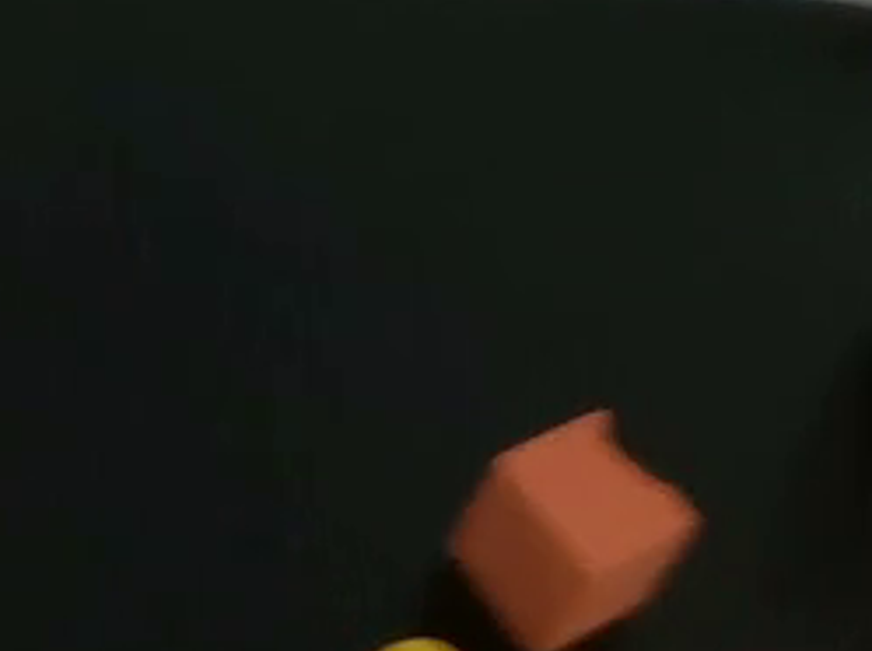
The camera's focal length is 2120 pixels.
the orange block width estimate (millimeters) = 52
